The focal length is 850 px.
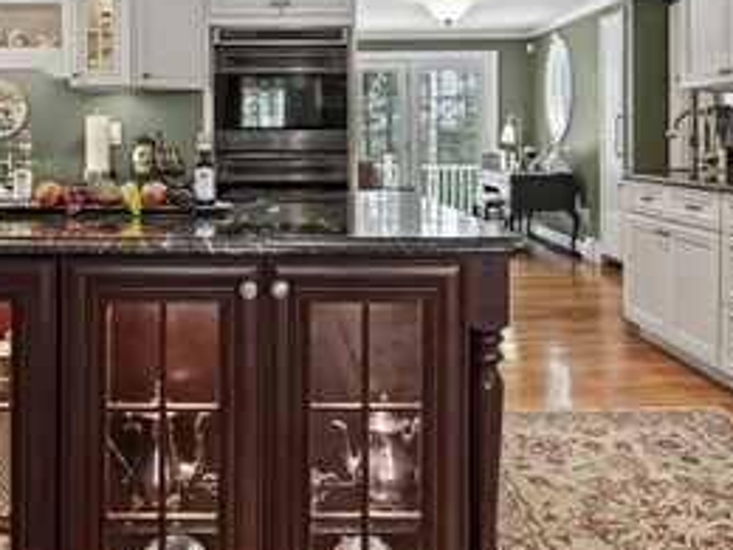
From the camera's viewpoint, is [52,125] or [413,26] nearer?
[52,125]

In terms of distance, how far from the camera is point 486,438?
175 cm

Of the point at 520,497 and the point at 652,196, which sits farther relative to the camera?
the point at 652,196

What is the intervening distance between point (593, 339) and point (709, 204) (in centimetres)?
123

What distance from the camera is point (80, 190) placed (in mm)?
2172

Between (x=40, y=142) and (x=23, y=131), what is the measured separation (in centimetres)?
12

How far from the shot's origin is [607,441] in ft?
11.1

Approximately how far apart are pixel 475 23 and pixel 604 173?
235cm

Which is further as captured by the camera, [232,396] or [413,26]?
[413,26]

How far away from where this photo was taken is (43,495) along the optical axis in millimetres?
1718

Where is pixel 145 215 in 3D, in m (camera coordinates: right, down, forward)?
(-0.57, -0.16, 2.14)

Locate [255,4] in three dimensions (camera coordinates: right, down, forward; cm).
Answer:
(-65, -156, 469)

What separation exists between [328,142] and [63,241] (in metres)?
3.27

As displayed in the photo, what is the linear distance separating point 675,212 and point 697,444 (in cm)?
136

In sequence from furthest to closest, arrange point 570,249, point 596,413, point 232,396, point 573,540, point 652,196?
point 570,249
point 652,196
point 596,413
point 573,540
point 232,396

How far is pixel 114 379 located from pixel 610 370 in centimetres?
314

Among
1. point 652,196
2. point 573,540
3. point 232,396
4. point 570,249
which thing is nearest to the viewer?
point 232,396

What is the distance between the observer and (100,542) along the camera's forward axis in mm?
1748

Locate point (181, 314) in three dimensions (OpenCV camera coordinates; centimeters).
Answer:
(-37, 7, 170)

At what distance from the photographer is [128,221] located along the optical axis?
79.3 inches

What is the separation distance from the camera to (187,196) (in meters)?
2.31

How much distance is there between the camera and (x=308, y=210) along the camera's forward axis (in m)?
2.29

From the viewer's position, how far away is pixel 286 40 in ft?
15.6
